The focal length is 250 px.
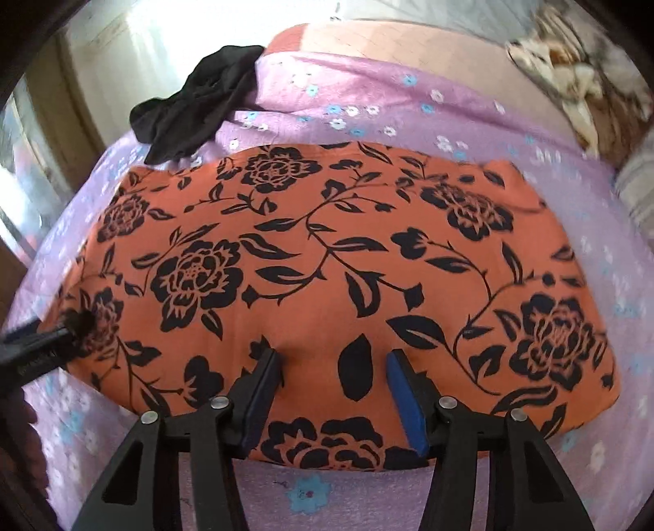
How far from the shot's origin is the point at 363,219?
0.160 m

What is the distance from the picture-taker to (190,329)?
4.80 inches

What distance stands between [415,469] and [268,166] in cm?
26.2

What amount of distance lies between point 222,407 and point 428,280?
116 millimetres

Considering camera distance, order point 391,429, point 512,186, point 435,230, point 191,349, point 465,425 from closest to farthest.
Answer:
point 465,425 → point 391,429 → point 191,349 → point 435,230 → point 512,186

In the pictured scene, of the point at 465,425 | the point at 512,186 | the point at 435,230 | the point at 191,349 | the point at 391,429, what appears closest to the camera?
the point at 465,425

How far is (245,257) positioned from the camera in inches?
5.92

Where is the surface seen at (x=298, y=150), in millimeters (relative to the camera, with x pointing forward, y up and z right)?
(223, 136, -33)

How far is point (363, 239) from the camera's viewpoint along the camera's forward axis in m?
0.150

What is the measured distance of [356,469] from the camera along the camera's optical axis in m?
0.085

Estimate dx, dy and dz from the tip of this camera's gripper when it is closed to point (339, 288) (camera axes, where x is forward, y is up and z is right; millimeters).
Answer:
(2, 36, 3)

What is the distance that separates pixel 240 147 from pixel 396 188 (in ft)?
0.748

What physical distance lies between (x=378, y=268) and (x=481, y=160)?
25.4cm

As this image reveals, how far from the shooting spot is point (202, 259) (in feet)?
0.501

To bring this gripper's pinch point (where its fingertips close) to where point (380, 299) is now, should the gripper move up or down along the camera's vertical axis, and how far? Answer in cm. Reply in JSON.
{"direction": "up", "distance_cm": 3.1}

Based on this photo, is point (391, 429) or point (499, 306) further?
point (499, 306)

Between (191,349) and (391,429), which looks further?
(191,349)

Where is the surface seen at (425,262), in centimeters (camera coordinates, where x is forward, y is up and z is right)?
(13.8, 1.5, 5.4)

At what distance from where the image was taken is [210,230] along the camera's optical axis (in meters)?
0.169

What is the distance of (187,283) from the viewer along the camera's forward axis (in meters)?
0.142

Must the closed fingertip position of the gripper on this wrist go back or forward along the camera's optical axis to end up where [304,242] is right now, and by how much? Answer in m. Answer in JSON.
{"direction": "forward", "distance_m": 0.025}

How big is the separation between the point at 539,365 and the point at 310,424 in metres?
0.130

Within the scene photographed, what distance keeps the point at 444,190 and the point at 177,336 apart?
0.705ft

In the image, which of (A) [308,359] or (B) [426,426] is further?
(A) [308,359]

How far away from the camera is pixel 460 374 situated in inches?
4.18

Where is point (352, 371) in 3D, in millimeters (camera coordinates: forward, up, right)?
(108, -37, 9)

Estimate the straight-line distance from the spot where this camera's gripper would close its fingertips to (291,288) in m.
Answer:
0.043
